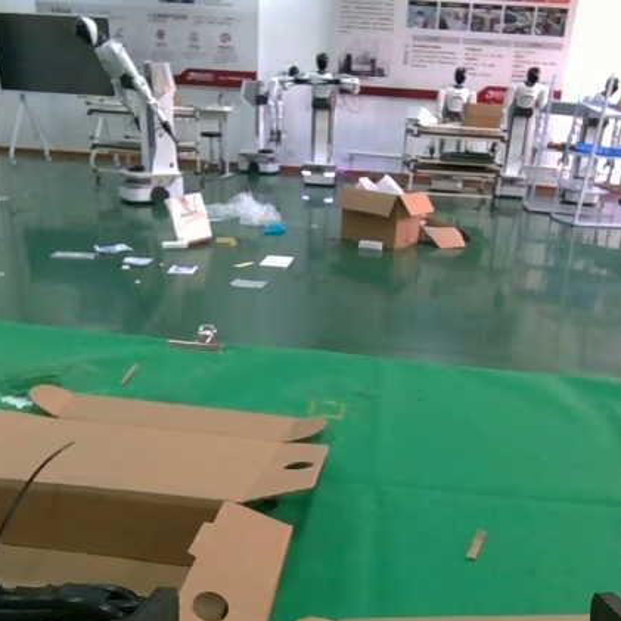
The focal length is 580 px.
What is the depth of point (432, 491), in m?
0.510
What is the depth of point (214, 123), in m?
5.578
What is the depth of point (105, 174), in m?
5.516
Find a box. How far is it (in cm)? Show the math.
Position in the image: (381, 217)
Edges: (342, 215), (420, 222)
Span in the image = √((420 − 342)² + (222 − 215)²) = 78 px
True span ≈ 56.3 cm
Distance from the camera = focal length × true span ÷ span in the image = 580 × 56.3 ÷ 78 = 418.6 cm
